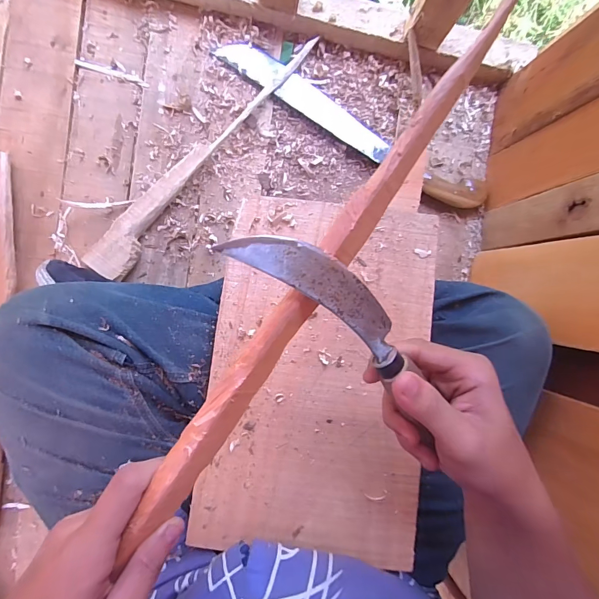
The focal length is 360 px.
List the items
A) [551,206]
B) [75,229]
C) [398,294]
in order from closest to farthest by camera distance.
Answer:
[398,294] < [551,206] < [75,229]

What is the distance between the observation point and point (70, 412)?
29.5 cm

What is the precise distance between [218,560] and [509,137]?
0.609 metres

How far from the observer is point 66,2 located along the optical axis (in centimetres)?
47.1

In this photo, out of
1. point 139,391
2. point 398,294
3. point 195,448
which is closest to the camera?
point 195,448

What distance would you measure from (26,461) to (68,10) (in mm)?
543

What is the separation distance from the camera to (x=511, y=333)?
347 millimetres

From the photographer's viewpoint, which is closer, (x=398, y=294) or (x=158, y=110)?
(x=398, y=294)

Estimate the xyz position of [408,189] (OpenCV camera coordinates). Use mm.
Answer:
(155, -155, 513)

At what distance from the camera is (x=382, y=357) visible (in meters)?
0.208

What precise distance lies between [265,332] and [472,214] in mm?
492

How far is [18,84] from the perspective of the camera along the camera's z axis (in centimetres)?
46.8

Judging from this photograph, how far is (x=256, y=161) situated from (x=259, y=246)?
1.291ft

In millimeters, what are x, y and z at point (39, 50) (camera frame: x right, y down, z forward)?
(-336, -321, 468)

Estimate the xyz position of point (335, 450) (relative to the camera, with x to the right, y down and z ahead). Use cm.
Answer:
(3.3, 13.8, 33.3)

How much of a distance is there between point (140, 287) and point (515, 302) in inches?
15.03

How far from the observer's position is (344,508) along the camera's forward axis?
329 mm

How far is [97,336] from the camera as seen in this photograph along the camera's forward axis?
0.300 metres

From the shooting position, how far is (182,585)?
31.0cm

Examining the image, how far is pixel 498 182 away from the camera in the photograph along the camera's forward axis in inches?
20.96

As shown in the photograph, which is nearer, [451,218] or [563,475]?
[563,475]

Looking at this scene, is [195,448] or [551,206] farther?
[551,206]

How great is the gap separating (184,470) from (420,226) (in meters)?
0.291
